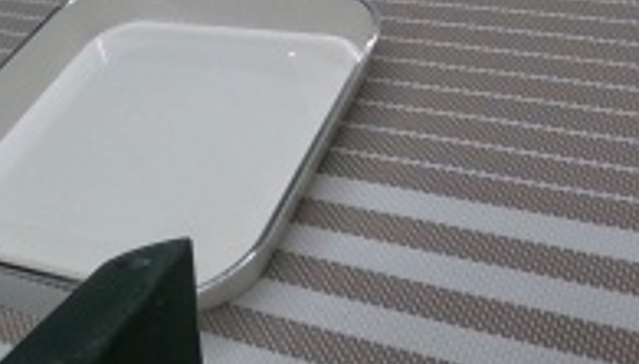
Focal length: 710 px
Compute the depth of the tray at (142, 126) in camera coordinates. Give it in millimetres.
About 291 millimetres

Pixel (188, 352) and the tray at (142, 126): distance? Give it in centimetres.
About 21.2 centimetres

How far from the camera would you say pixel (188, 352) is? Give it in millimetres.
About 91 millimetres

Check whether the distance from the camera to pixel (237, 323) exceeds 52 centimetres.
No

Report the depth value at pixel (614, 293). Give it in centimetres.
About 19.1 centimetres

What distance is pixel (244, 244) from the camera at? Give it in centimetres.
About 23.6 centimetres

